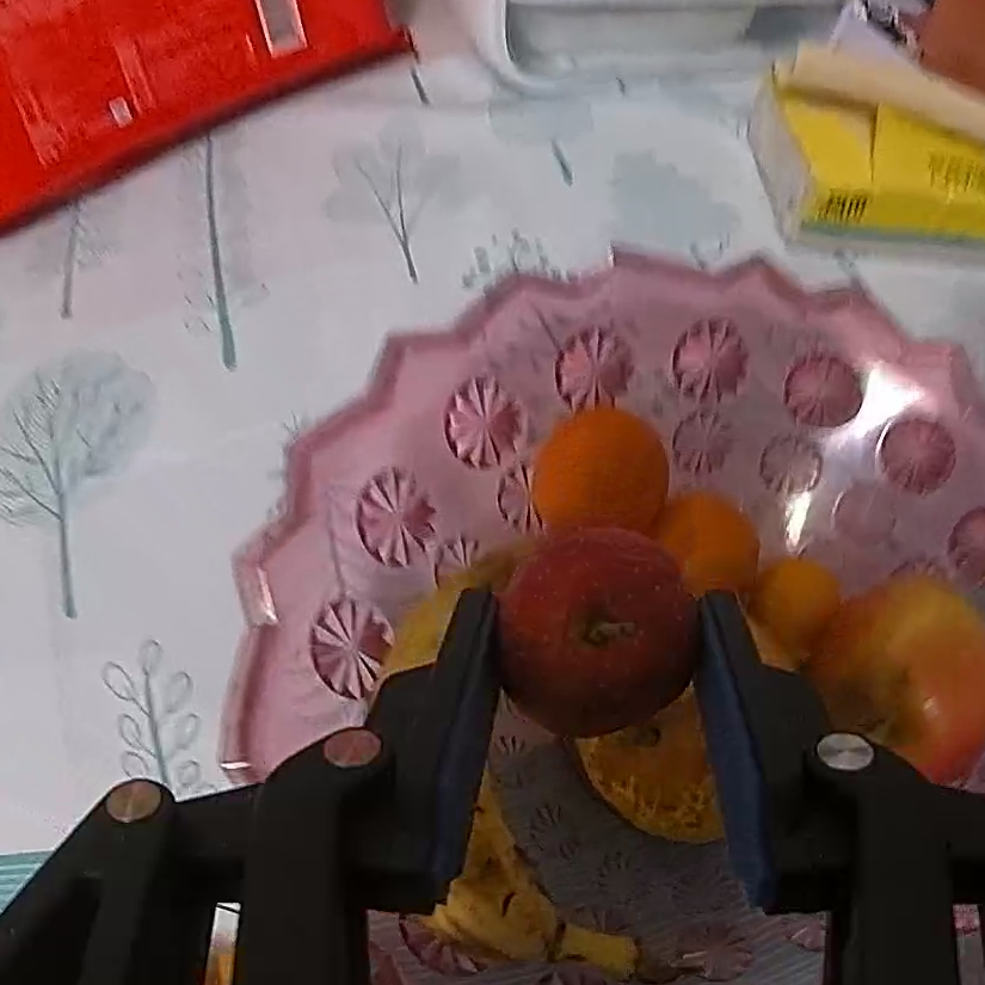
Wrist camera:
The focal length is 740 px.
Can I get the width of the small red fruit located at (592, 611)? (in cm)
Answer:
approximately 3.0 cm
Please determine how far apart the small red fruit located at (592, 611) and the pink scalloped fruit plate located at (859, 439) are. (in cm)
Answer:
approximately 18.5 cm
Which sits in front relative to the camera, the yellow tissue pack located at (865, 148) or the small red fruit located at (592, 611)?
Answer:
the small red fruit
